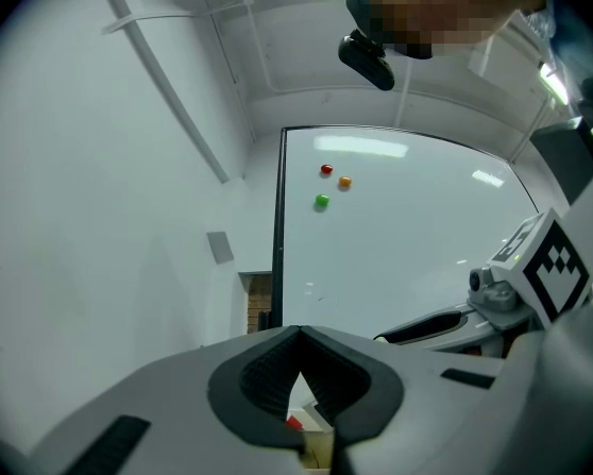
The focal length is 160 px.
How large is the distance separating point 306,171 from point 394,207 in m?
0.221

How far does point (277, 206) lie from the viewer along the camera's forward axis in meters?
0.339

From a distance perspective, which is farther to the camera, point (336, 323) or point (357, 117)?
point (357, 117)

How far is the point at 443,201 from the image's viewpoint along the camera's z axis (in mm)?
314

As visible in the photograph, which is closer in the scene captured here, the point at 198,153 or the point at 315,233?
the point at 315,233

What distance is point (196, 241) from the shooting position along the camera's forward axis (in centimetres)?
84.1

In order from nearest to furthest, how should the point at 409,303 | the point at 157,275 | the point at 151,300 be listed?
1. the point at 409,303
2. the point at 151,300
3. the point at 157,275

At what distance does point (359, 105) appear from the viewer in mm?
1386

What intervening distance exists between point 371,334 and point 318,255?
160mm

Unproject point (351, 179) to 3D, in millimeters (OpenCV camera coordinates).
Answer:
(129, -140, 361)

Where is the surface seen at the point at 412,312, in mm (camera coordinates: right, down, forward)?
(199, 126, 220)

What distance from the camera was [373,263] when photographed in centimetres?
26.7

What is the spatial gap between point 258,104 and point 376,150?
162.9 cm

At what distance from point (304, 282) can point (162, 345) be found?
74.8 cm

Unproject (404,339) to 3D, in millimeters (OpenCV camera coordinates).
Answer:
(110, 102, 125)

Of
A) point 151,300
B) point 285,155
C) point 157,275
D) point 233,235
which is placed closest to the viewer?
point 285,155

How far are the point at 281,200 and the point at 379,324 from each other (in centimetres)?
30.6

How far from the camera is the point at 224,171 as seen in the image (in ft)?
3.624

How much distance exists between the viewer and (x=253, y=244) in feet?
3.575

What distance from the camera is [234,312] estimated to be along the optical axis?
0.909 m

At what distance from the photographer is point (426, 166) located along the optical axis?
0.371 metres

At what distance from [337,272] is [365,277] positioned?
0.049 metres

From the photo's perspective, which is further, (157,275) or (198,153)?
(198,153)
